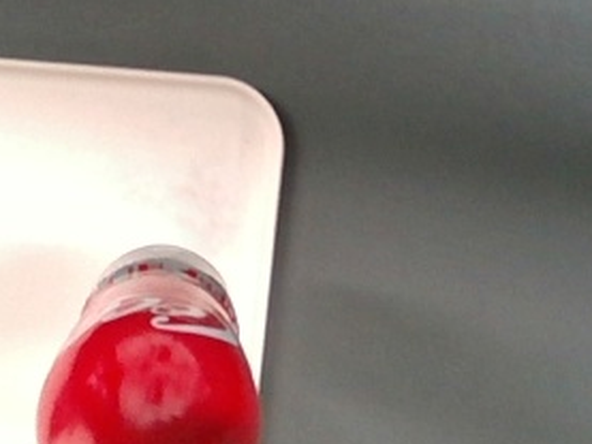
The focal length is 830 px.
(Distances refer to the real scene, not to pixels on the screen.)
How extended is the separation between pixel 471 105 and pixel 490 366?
0.137 metres

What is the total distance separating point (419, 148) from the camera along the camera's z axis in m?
0.443

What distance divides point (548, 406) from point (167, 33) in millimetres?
282

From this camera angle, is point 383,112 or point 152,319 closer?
point 152,319

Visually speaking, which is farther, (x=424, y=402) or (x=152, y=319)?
(x=424, y=402)

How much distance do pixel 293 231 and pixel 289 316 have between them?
0.046 metres

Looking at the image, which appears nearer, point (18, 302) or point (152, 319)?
point (152, 319)

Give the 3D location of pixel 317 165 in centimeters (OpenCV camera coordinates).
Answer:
(1.0, -3.0, 44.1)

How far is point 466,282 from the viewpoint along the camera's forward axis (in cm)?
44.8

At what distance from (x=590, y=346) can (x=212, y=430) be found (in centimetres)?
34.3

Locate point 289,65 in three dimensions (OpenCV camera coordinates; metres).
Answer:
(-0.004, -0.083, 0.438)

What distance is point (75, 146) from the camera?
435 mm

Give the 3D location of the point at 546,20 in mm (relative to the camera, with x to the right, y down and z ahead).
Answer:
(126, -104, 441)

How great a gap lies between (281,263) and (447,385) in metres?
0.109

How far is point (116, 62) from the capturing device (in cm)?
43.4

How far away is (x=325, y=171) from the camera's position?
0.442m

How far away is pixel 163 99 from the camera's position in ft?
1.429

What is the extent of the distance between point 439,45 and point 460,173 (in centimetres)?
6.7

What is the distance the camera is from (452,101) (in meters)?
0.442

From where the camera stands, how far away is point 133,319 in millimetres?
175

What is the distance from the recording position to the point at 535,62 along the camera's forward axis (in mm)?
442
